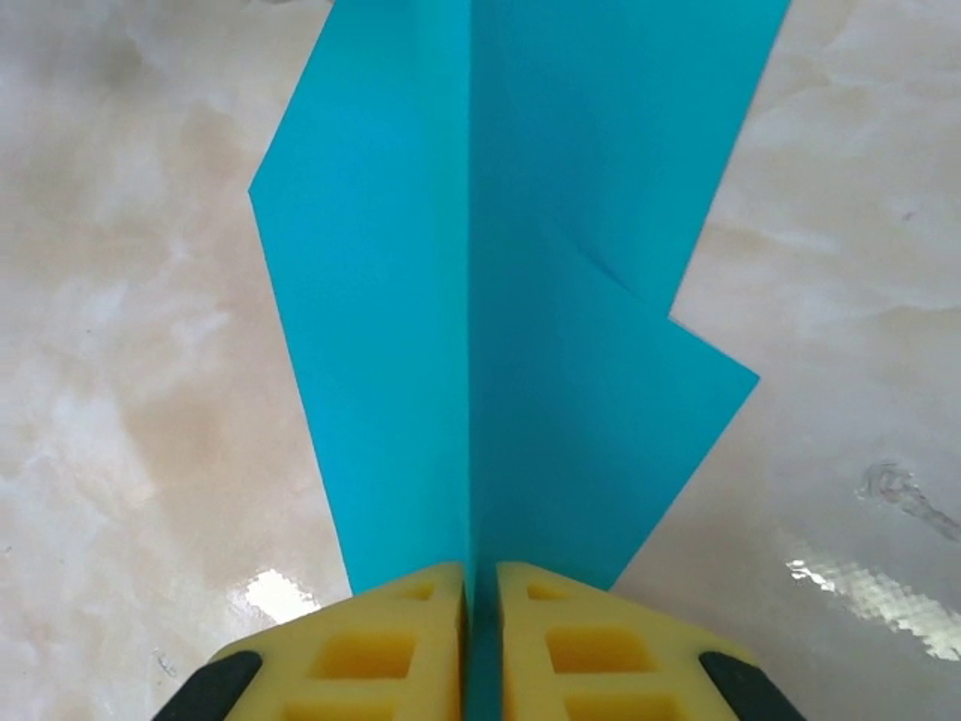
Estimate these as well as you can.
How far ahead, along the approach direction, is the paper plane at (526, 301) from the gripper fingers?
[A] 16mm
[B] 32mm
B
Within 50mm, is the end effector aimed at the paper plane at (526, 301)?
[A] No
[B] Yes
B
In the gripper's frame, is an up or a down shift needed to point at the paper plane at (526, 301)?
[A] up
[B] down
A
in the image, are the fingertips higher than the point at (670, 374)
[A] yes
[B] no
B
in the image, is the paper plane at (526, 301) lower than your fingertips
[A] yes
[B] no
B
